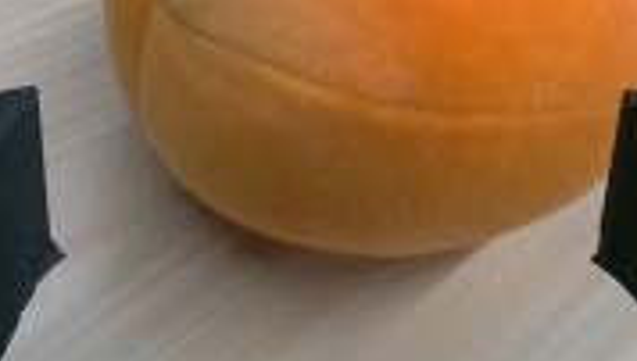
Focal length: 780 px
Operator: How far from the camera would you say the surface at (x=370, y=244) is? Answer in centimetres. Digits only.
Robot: 16.3
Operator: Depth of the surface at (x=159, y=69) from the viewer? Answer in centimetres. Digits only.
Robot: 14.8
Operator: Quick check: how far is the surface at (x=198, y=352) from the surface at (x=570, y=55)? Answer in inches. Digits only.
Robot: 4.2
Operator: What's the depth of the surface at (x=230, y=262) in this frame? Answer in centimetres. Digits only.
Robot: 20.1
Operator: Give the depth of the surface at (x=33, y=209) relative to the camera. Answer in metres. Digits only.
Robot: 0.091
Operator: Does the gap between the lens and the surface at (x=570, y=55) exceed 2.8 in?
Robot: Yes.
